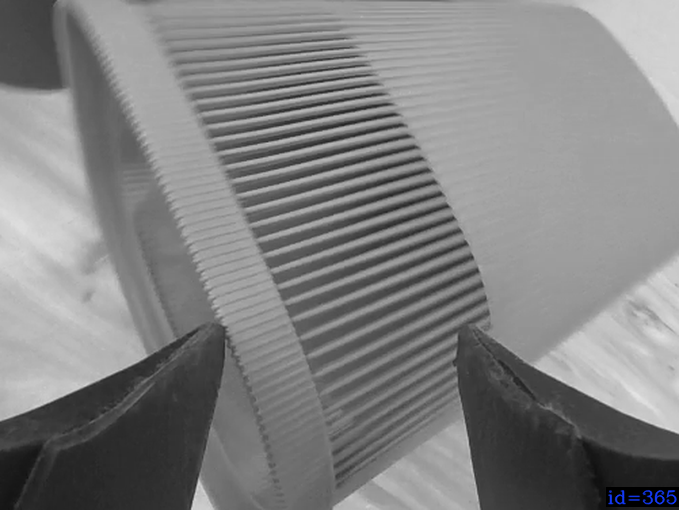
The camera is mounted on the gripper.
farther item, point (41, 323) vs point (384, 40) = point (41, 323)
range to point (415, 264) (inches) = 7.3
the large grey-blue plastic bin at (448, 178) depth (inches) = 7.9
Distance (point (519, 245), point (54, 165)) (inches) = 14.3
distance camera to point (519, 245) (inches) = 8.2
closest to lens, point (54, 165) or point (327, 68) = point (327, 68)
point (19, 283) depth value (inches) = 15.0
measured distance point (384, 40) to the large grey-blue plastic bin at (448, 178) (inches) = 2.7
